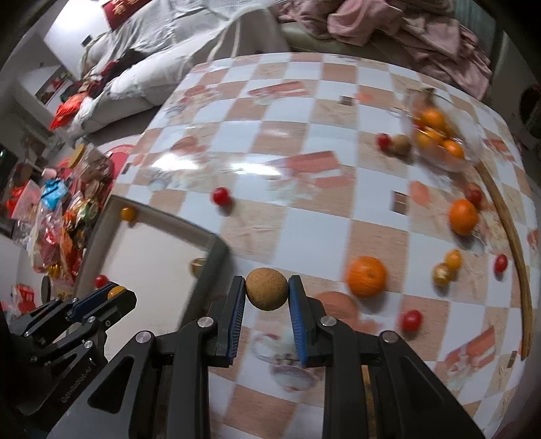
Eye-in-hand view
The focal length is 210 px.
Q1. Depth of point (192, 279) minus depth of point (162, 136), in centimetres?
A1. about -10 cm

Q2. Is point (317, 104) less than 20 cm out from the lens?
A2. no

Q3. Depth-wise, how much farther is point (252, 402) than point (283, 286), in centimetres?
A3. about 4 cm

